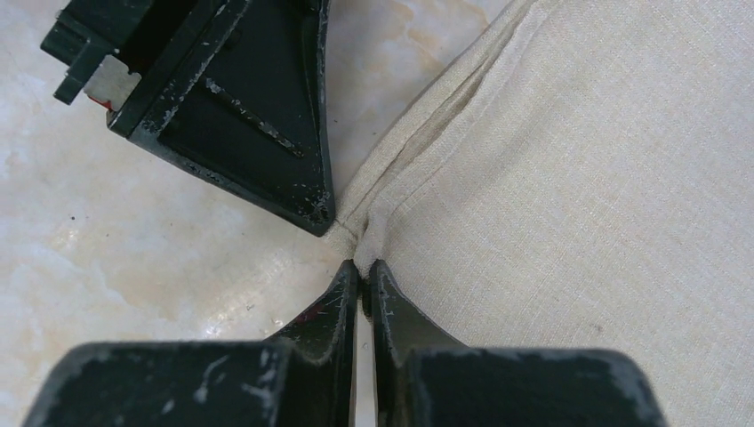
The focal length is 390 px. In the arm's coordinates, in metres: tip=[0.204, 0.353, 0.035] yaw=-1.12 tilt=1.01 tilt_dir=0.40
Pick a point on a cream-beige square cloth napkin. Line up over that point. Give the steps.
Cream-beige square cloth napkin: pixel (548, 197)
Where the gripper would land: (363, 269)
Gap right in the image ≈ 0.086 m
Gap up in the image ≈ 0.033 m
Image right, in the arm's axes = (cos(yaw), sin(yaw)) = (cos(-1.12), sin(-1.12)) = (0.436, -0.900)
Image up, in the arm's axes = (-sin(yaw), cos(yaw)) = (0.900, 0.436)
Move = gap right * image right + gap up * image up = 0.086 * (0.436, -0.900) + 0.033 * (0.900, 0.436) = (0.067, -0.063) m
Goal = tip + move = (0.204, 0.353) + (0.067, -0.063) = (0.271, 0.290) m
Length of the move = sqrt(0.067^2 + (-0.063)^2) = 0.092 m
Lined up already (within 0.02 m)? 0.092 >= 0.02, so no
